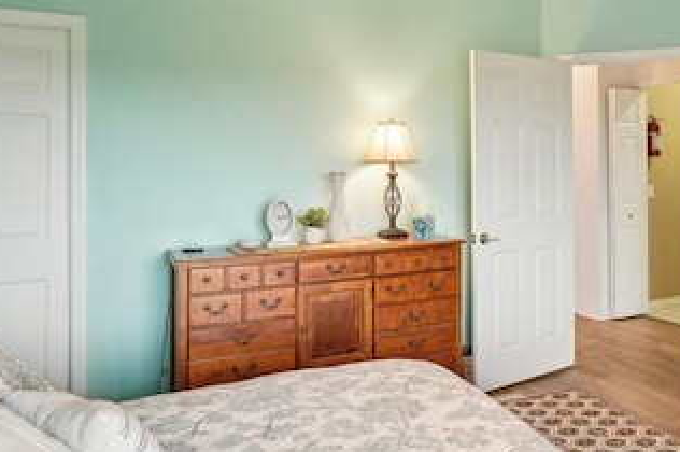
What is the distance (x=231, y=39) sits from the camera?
11.6ft

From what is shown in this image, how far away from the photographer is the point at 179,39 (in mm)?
3443

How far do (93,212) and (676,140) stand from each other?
4.81 m

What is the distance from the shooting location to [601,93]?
5137 mm

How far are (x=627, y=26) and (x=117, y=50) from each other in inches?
113

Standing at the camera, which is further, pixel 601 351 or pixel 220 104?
pixel 601 351

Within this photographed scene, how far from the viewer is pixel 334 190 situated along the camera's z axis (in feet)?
12.1

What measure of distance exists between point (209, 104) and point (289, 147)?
1.49 feet

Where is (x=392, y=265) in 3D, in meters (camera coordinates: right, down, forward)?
(0.28, 0.20, 3.46)

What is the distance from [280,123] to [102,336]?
1333 millimetres

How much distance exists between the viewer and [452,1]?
12.9 feet

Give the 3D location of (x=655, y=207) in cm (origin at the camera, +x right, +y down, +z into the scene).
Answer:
(282, -16, 553)

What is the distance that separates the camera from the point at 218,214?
3.57 meters

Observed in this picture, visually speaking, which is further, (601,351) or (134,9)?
(601,351)

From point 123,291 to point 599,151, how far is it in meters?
3.71

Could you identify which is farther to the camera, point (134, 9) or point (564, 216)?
point (564, 216)

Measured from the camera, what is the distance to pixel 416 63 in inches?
153

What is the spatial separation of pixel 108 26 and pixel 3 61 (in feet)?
1.50

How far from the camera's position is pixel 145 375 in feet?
11.4

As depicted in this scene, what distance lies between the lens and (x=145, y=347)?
3469mm

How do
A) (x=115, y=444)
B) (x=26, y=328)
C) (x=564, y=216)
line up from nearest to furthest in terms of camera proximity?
1. (x=115, y=444)
2. (x=26, y=328)
3. (x=564, y=216)

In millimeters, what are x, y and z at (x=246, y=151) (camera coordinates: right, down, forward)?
(-466, -395, 3587)

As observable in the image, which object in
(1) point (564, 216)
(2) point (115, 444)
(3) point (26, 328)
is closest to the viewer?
(2) point (115, 444)
